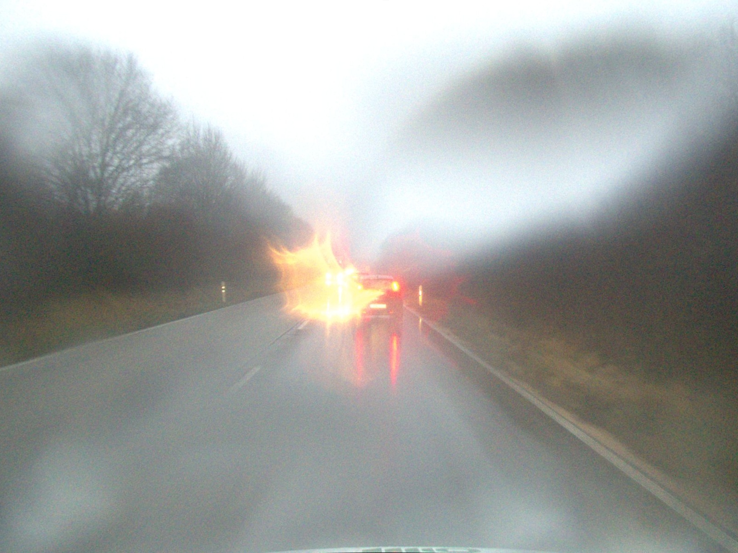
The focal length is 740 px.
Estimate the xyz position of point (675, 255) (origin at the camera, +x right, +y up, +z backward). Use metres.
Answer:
(6.99, 0.45, -16.88)

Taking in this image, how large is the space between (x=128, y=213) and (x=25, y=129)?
8.29 m

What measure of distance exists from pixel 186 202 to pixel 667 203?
114 feet

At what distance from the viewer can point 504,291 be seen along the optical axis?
30429 millimetres

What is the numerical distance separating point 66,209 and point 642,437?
22340mm

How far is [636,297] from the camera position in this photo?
56.4 ft

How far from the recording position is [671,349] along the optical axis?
16.4 meters

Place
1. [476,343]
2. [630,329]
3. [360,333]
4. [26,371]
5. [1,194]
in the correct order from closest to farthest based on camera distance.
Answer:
1. [26,371]
2. [476,343]
3. [630,329]
4. [1,194]
5. [360,333]

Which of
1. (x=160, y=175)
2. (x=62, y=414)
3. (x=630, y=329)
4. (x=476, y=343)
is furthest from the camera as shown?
(x=160, y=175)

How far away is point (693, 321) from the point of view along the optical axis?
14904mm

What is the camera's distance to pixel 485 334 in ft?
55.8

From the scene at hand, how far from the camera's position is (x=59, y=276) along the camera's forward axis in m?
24.3

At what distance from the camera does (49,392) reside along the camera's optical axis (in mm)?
9565

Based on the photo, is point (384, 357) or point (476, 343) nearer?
point (476, 343)

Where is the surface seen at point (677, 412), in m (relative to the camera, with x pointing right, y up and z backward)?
(3.45, -1.45, -8.27)

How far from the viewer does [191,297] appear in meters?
39.6

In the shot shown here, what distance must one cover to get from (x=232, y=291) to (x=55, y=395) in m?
25.4

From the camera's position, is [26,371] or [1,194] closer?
[26,371]

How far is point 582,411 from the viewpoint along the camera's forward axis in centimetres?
850

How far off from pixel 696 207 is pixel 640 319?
2.85 meters

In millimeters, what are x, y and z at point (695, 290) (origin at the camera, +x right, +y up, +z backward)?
(6373, -259, -14398)

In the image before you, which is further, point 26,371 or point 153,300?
point 153,300

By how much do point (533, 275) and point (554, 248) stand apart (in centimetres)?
384
